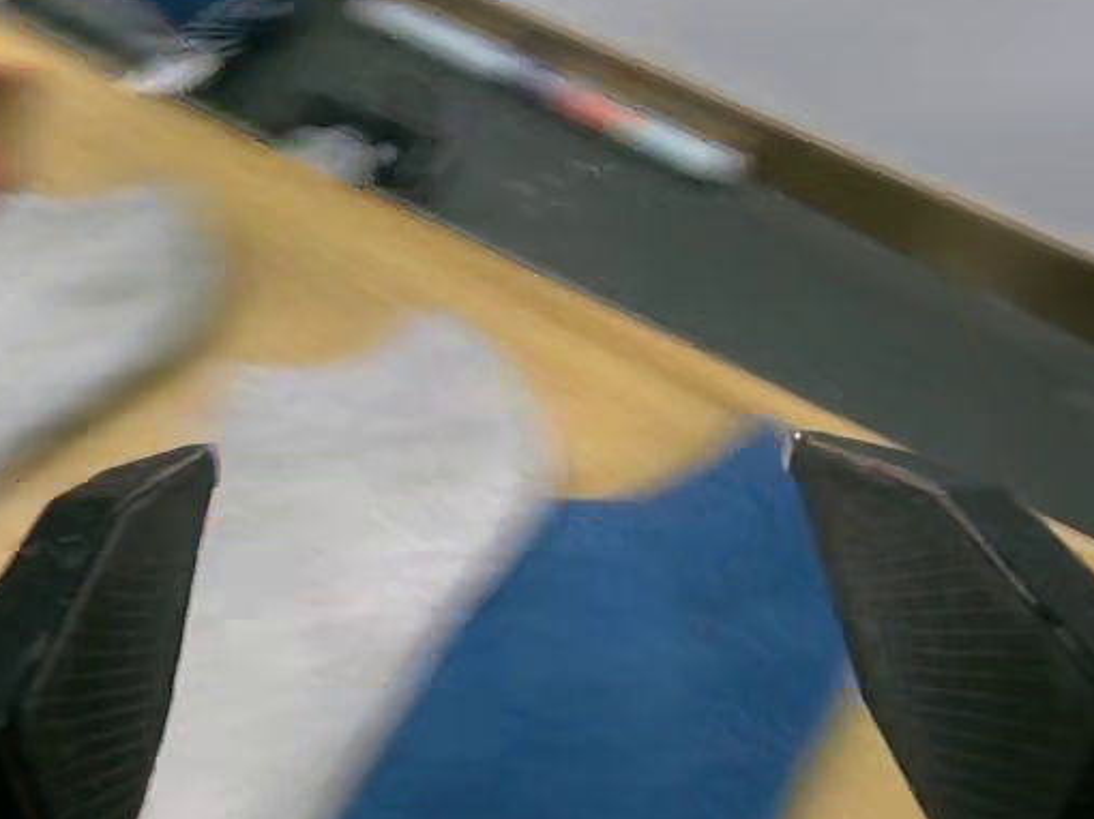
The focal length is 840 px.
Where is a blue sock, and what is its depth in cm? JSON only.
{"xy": [605, 702], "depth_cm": 17.1}
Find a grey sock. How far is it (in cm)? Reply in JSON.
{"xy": [322, 575], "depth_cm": 19.4}
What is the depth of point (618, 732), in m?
0.168
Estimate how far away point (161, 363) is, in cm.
23.0
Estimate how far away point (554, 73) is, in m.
1.142
